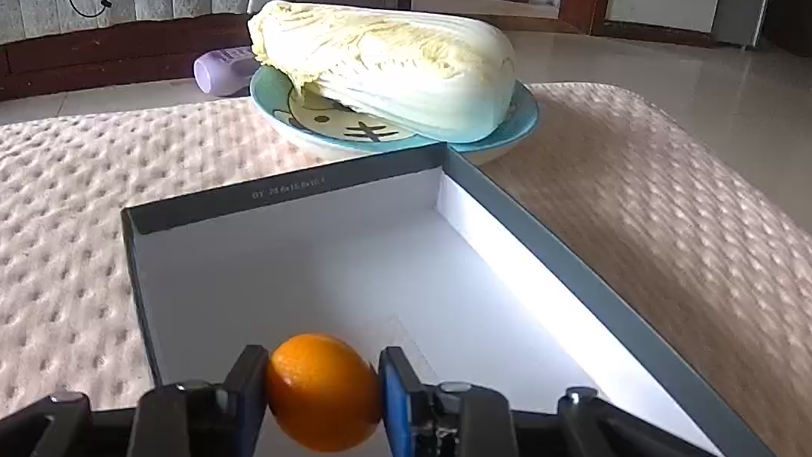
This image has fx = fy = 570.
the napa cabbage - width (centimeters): 7.4
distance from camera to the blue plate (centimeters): 36.9
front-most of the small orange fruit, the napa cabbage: small orange fruit
